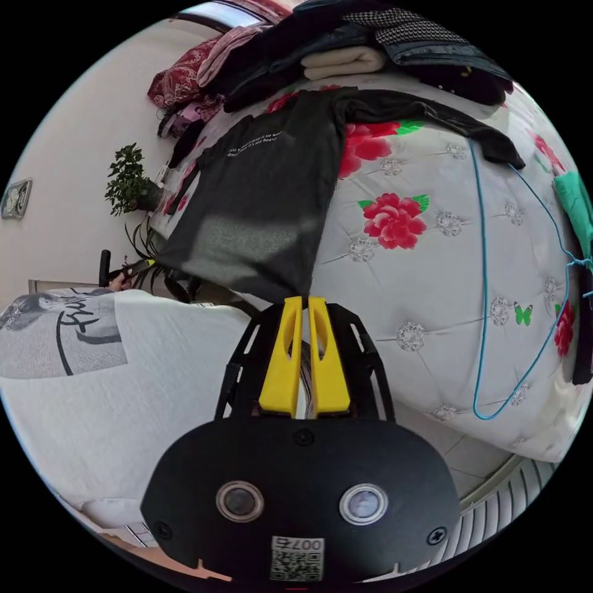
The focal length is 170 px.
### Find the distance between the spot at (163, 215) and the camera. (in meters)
0.668 m or so.

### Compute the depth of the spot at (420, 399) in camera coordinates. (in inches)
Looks like 6.0 in.

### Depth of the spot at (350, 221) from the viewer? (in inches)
About 7.9 in.

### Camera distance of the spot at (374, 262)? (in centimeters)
I'd estimate 18.4 cm.

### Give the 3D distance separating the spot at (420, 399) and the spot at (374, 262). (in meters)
I get 0.170 m.

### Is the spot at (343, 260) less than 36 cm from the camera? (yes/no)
yes

